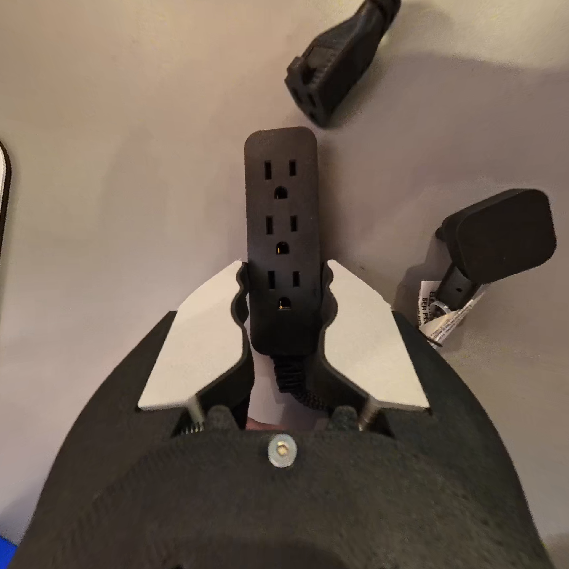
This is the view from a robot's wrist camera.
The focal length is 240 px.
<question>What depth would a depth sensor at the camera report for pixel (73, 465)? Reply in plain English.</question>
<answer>The depth at pixel (73, 465) is 5.0 cm.</answer>
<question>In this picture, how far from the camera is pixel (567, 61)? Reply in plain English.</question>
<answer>Pixel (567, 61) appears at a camera distance of 13.4 cm.</answer>
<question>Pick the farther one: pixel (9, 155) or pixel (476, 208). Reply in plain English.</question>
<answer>Looking at pixel (9, 155) and pixel (476, 208), the one further back is pixel (9, 155).</answer>
